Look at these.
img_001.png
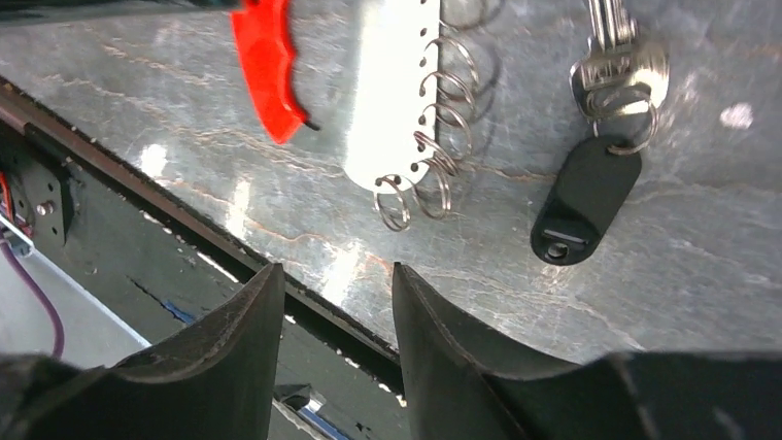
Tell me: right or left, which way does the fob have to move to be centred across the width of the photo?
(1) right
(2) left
(2)
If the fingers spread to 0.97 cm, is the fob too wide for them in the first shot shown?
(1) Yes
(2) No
(1)
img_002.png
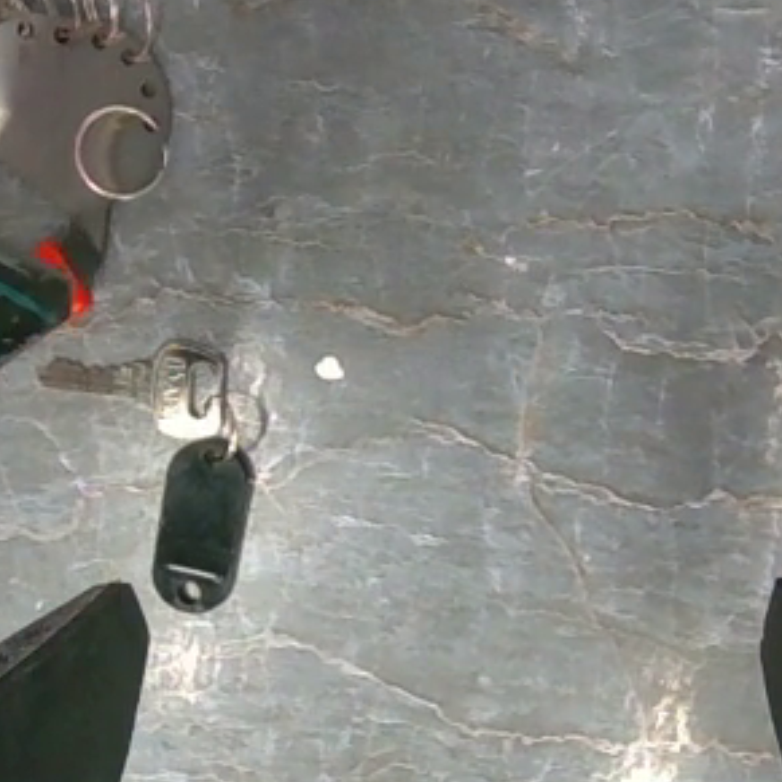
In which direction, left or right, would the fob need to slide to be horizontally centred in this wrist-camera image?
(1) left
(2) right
(2)
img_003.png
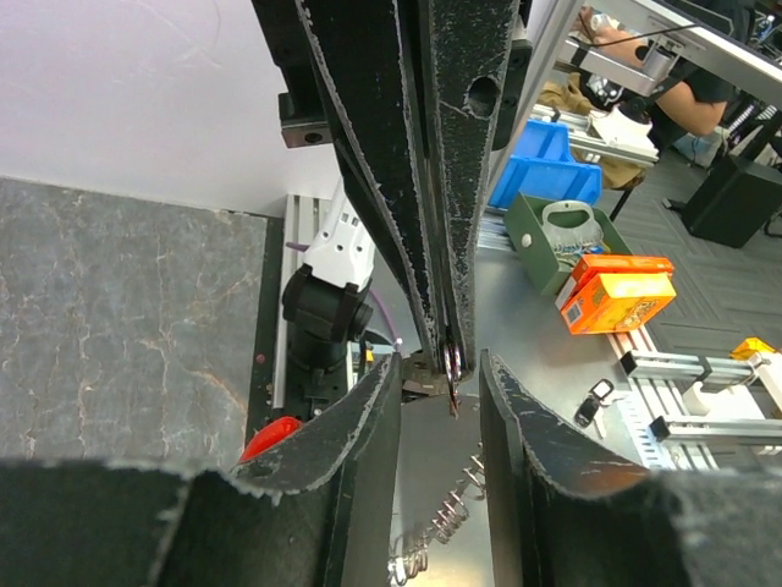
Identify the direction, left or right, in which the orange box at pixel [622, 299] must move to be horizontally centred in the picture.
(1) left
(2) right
(1)
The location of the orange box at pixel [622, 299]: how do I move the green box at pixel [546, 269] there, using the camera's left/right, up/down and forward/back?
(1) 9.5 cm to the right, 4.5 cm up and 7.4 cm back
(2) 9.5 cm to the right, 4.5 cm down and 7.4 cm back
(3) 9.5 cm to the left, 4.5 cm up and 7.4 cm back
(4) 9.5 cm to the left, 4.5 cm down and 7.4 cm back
(2)
